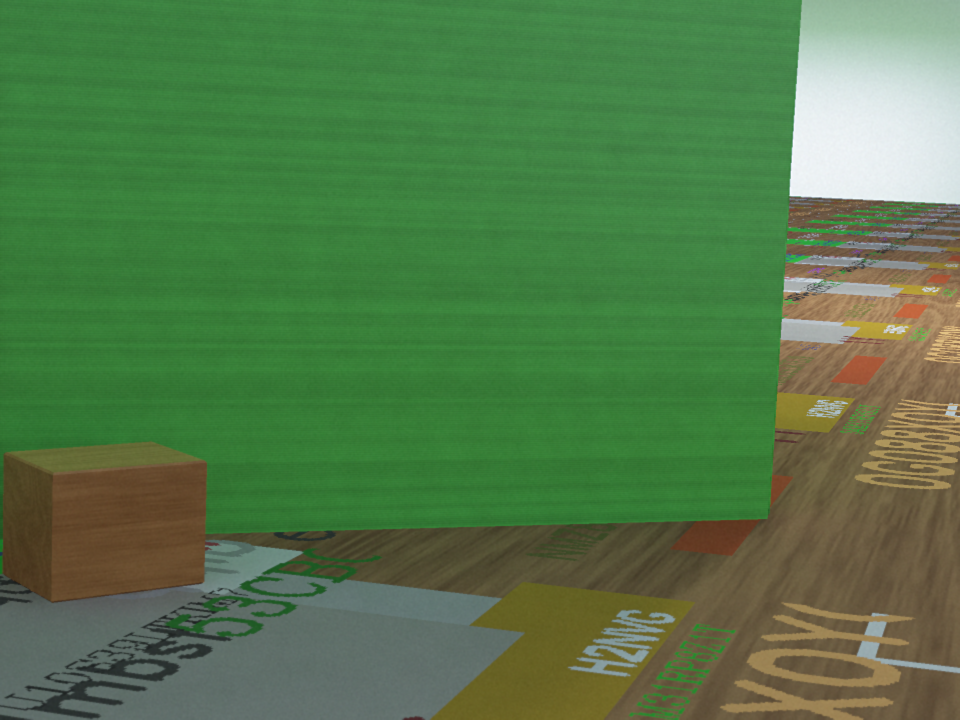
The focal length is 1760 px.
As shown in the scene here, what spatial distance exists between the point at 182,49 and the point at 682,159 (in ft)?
0.454

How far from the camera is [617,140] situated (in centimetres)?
47.6

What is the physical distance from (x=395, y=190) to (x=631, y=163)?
2.62 inches

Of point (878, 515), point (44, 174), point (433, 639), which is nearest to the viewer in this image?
point (433, 639)

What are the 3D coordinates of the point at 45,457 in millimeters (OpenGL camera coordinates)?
(-98, -22, -396)

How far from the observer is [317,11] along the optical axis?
44.7 centimetres

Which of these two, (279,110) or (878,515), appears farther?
(878,515)

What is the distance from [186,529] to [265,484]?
0.060 metres

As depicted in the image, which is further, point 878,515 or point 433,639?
point 878,515

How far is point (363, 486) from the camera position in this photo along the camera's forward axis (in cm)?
46.7

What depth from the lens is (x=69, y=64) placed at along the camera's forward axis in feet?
1.412

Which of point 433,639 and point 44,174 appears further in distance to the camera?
point 44,174

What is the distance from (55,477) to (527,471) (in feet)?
0.476

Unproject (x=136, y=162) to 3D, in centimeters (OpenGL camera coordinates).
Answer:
(-8.5, 4.9, -43.8)

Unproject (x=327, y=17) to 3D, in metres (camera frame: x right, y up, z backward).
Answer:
(-0.039, 0.087, -0.448)

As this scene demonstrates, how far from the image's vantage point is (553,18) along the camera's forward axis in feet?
1.529

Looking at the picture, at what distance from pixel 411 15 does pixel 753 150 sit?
104 mm

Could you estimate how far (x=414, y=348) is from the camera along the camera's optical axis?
466 millimetres

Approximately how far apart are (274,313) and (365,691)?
0.147 m

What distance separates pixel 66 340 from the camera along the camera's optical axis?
0.439 meters

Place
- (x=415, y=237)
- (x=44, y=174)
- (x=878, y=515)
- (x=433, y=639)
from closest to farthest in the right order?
1. (x=433, y=639)
2. (x=44, y=174)
3. (x=415, y=237)
4. (x=878, y=515)

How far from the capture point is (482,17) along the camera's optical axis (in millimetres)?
460

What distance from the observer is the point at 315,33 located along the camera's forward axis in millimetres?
448
